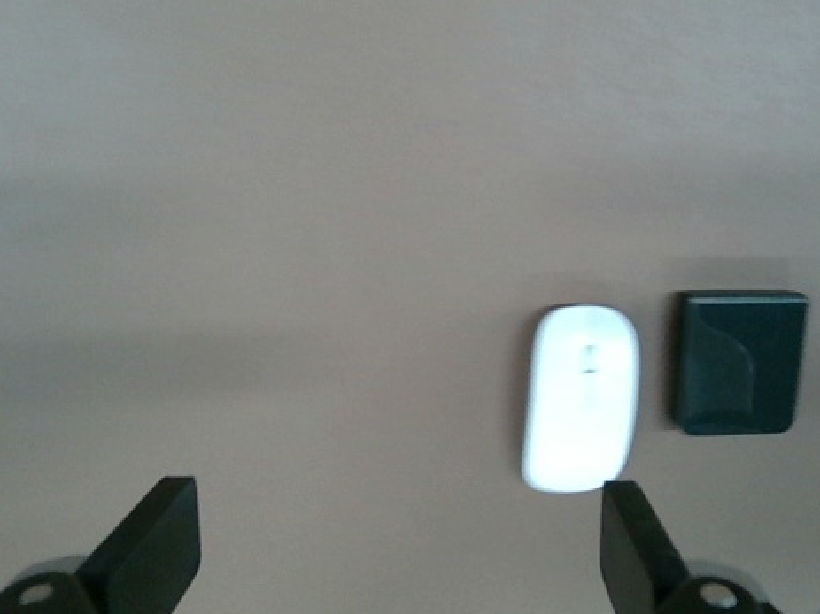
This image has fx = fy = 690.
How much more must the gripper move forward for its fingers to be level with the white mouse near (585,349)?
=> approximately 20.7 cm
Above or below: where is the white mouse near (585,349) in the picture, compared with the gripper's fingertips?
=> above
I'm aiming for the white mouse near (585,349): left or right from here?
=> right
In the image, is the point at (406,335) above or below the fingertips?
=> above
